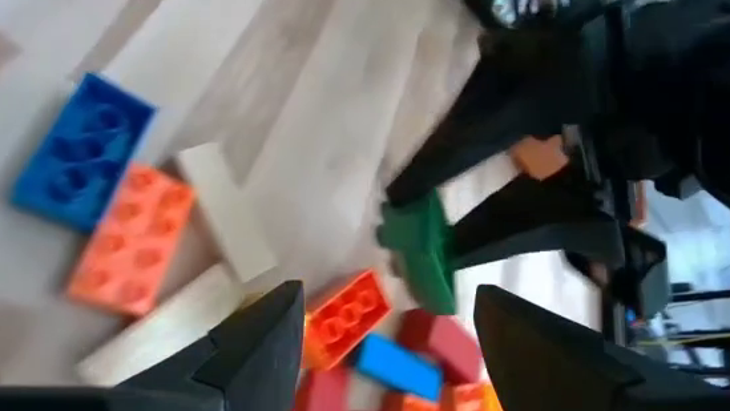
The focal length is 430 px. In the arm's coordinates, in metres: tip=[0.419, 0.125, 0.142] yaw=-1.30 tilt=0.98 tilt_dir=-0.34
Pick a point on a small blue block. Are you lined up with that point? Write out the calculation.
Small blue block: at (388, 363)
Spot straight below the gripper: (188, 349)
Error right in the picture ≈ 0.124 m
Error up in the picture ≈ 0.000 m
Picture right, in the arm's axes = (cos(yaw), sin(yaw)) = (cos(-1.30), sin(-1.30)) = (0.267, -0.964)
Picture up, in the arm's axes = (-sin(yaw), cos(yaw)) = (0.964, 0.267)
Move = error right * picture right + error up * picture up = 0.124 * (0.267, -0.964) + 0.000 * (0.964, 0.267) = (0.033, -0.120) m
New position = tip + move = (0.419, 0.125) + (0.033, -0.120) = (0.452, 0.005) m
Length of the move = sqrt(0.033^2 + (-0.120)^2) = 0.124 m
Lined up (within 0.02 m)? 0.124 >= 0.02, so no
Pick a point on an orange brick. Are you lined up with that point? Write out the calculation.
Orange brick: at (116, 279)
Spot straight below the gripper: (188, 349)
Error right in the picture ≈ -0.042 m
Error up in the picture ≈ 0.023 m
Picture right, in the arm's axes = (cos(yaw), sin(yaw)) = (cos(-1.30), sin(-1.30)) = (0.267, -0.964)
Picture up, in the arm's axes = (-sin(yaw), cos(yaw)) = (0.964, 0.267)
Move = error right * picture right + error up * picture up = -0.042 * (0.267, -0.964) + 0.023 * (0.964, 0.267) = (0.011, 0.047) m
New position = tip + move = (0.419, 0.125) + (0.011, 0.047) = (0.430, 0.172) m
Length of the move = sqrt(0.011^2 + 0.047^2) = 0.048 m
Lined up (within 0.02 m)? 0.048 >= 0.02, so no
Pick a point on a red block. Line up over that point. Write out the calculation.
Red block: at (432, 335)
Spot straight below the gripper: (188, 349)
Error right in the picture ≈ 0.152 m
Error up in the picture ≈ 0.019 m
Picture right, in the arm's axes = (cos(yaw), sin(yaw)) = (cos(-1.30), sin(-1.30)) = (0.267, -0.964)
Picture up, in the arm's axes = (-sin(yaw), cos(yaw)) = (0.964, 0.267)
Move = error right * picture right + error up * picture up = 0.152 * (0.267, -0.964) + 0.019 * (0.964, 0.267) = (0.059, -0.141) m
New position = tip + move = (0.419, 0.125) + (0.059, -0.141) = (0.478, -0.016) m
Length of the move = sqrt(0.059^2 + (-0.141)^2) = 0.153 m
Lined up already (within 0.02 m)? 0.153 >= 0.02, so no
